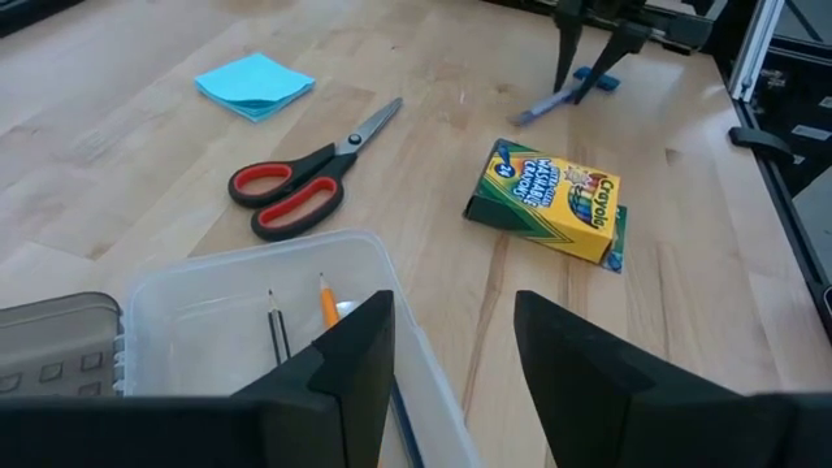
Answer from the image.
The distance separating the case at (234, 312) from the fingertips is one hundred seventy-seven millimetres.
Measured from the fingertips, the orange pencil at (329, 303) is one hundred forty-seven millimetres away.
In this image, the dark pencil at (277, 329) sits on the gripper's left.
